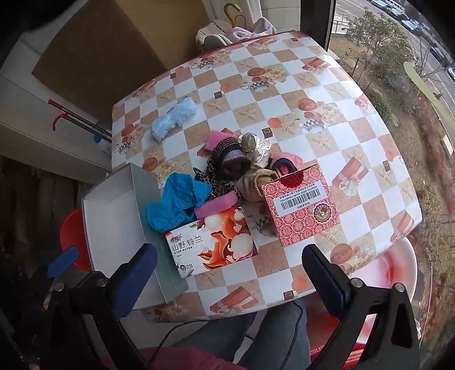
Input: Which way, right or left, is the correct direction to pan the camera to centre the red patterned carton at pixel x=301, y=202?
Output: right
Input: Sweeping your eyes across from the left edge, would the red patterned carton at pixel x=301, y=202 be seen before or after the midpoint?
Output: after
